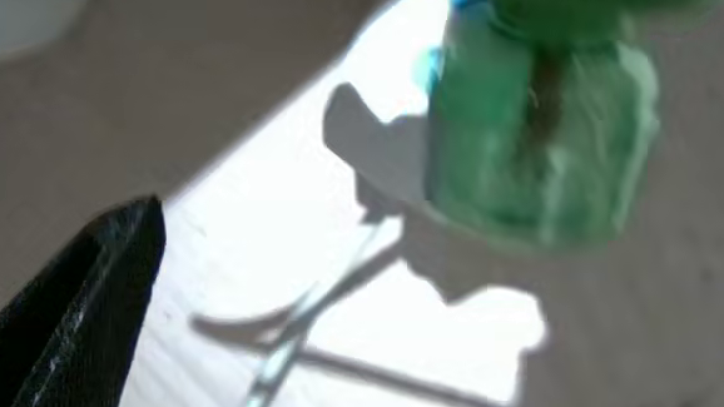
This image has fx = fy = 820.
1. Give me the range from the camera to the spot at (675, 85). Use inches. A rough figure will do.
9 in.
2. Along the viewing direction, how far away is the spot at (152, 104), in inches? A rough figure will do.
11 in.
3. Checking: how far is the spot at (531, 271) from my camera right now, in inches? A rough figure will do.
10 in.
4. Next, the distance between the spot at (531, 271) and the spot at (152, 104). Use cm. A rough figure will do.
14 cm.
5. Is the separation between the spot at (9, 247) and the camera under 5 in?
Nope.
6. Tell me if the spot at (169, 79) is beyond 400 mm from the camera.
Nope.
